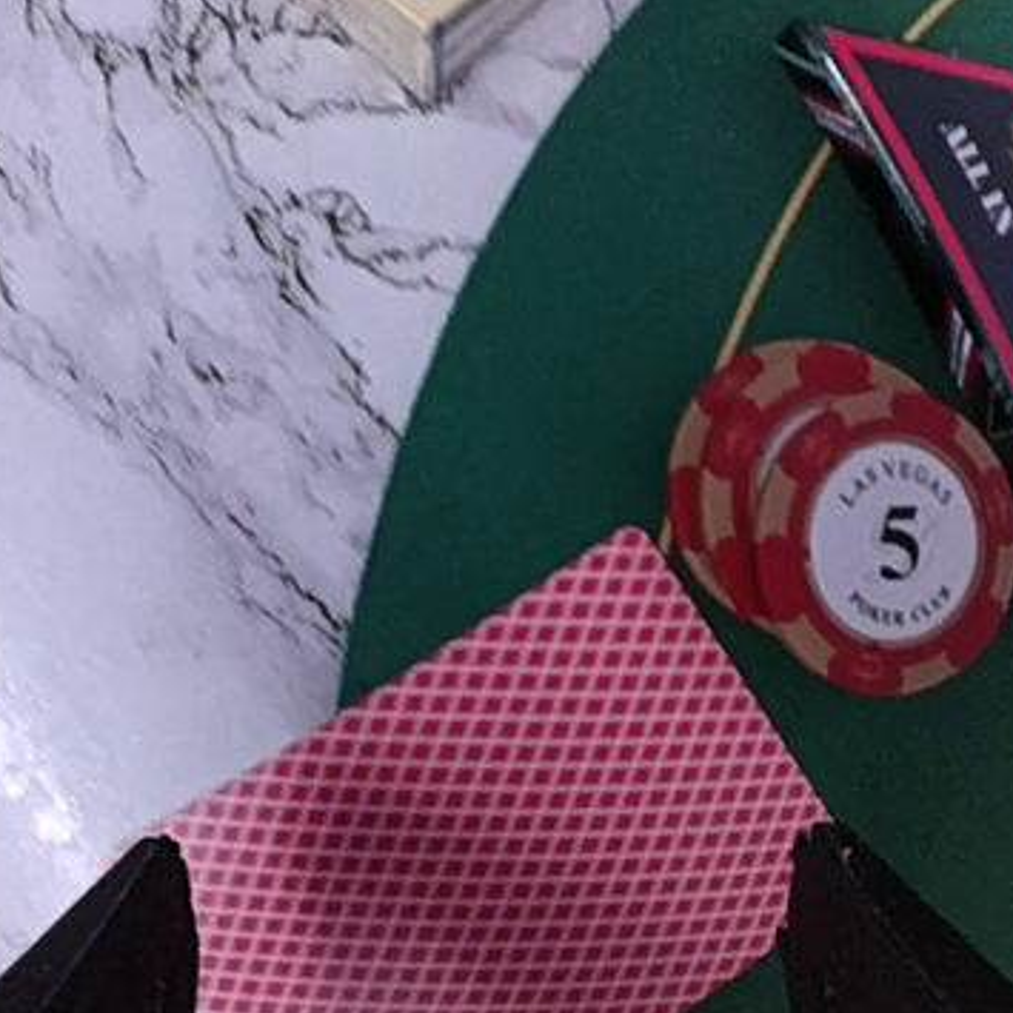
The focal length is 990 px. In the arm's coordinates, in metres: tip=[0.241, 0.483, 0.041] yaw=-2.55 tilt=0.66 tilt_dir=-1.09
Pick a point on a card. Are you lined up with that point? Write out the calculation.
Card: pixel (523, 857)
Where the gripper would land if it went straight down: (477, 832)
Offset right in the image ≈ 0.007 m
Offset up in the image ≈ -0.004 m
Image right, in the arm's axes = (cos(yaw), sin(yaw)) = (cos(-2.55), sin(-2.55)) = (-0.830, -0.558)
Image up, in the arm's axes = (-sin(yaw), cos(yaw)) = (0.558, -0.830)
Move = offset right * image right + offset up * image up = 0.007 * (-0.830, -0.558) + (-0.004) * (0.558, -0.830) = (-0.008, -0.001) m
Goal = tip + move = (0.241, 0.483) + (-0.008, -0.001) = (0.233, 0.482) m
Length of the move = sqrt((-0.008)^2 + (-0.001)^2) = 0.008 m
Lined up (within 0.02 m)? 0.008 < 0.02, so yes
